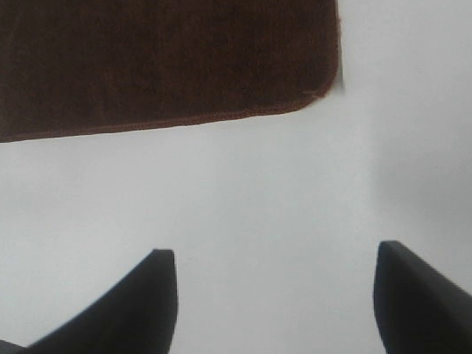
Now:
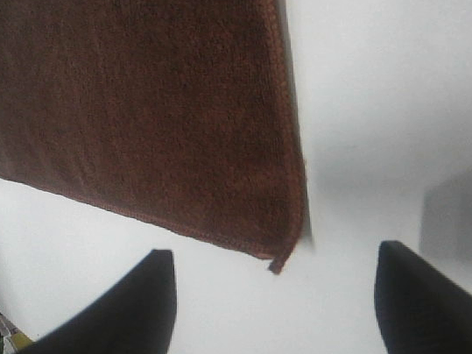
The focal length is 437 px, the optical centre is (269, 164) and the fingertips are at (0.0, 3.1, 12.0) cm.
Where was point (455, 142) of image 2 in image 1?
out of view
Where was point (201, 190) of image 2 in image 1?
[243, 71]
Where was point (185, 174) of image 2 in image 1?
[227, 61]
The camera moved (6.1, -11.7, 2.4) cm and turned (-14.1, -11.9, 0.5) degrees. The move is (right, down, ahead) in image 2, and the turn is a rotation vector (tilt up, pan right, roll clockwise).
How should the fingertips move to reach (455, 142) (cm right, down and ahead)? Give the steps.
In image 1: out of view, so can't triangulate
Depth: about 11.9 cm
Right of the camera = (x - centre x) * depth / focal length = (455 - 269) * 11.9 / 437 = 5.1 cm
Down from the camera = (y - centre y) * depth / focal length = (142 - 164) * 11.9 / 437 = -0.6 cm
Offset = (right, down, depth) - fingertips = (5.1, -0.6, 11.9) - (0.0, 3.1, 12.0) = (5.1, -3.7, -0.1) cm
If I closed now, would that point be between the fingertips? no
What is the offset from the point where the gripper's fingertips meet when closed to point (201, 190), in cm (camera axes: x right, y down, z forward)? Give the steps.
In image 1: (243, 71)
Lens distortion: small
Without the rotation = (243, 71) rotated by (14.1, 11.9, -0.5) degrees = (335, -52)
Disparity in y = -52 - 190 = -242 px
Pixels from centre = -52 - 164 = -216 px
Depth = (focal length * move down - pixels from centre * move ahead) / disparity = (437 * (-11.7) - (-216) * 2.4) / (-242) = (-5112.9 - (-518.4)) / (-242) = -4594.5 / (-242) = 19.0 cm
Right of the camera = (x - centre x) * depth / focal length = (201 - 269) * 19.0 / 437 = -3.0 cm
Down from the camera = (y - centre y) * depth / focal length = (190 - 164) * 19.0 / 437 = 1.1 cm
Offset = (right, down, depth) - fingertips = (-3.0, 1.1, 19.0) - (0.0, 3.1, 12.0) = (-3.0, -2.0, 7.0) cm
If I closed now, would that point be between the fingertips? no
